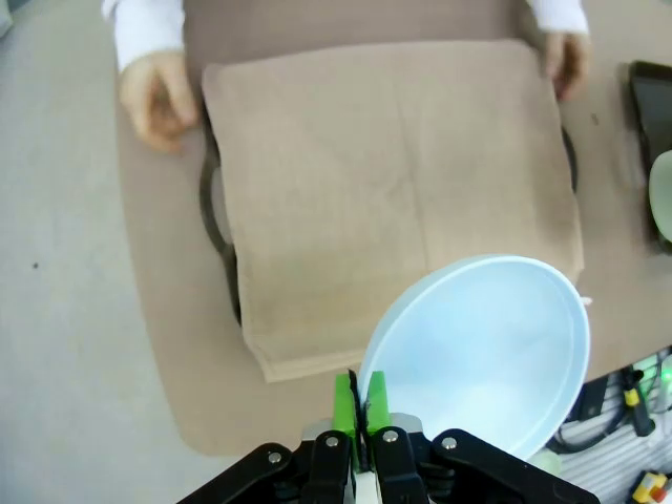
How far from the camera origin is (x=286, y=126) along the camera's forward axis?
0.395 m

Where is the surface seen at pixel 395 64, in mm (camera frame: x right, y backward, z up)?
(75, -394, 224)

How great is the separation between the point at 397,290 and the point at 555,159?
292 millimetres

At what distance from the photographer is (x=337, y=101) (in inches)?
15.61

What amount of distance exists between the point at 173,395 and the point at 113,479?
82.2 centimetres

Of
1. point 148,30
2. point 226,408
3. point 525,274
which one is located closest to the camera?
point 525,274

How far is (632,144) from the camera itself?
46.7 centimetres

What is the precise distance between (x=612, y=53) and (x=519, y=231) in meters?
0.404

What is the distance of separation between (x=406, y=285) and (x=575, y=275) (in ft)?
0.884

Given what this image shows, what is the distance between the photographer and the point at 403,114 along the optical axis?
1.321 ft

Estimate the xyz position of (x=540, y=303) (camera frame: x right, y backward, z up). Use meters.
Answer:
(0.090, -0.145, -0.019)

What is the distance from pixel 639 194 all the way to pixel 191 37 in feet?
2.300

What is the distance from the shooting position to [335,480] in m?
0.083

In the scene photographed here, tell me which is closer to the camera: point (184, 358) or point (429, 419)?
point (429, 419)

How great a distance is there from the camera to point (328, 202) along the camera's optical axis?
15.96 inches

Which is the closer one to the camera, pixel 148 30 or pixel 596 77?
pixel 148 30

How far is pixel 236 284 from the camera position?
40.5 cm

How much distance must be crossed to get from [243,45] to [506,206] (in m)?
0.366

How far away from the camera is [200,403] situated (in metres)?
0.416

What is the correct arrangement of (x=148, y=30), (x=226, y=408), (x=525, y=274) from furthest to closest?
1. (x=226, y=408)
2. (x=148, y=30)
3. (x=525, y=274)

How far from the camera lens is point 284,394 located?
0.428m

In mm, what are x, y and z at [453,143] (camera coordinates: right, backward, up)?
(143, -413, 135)
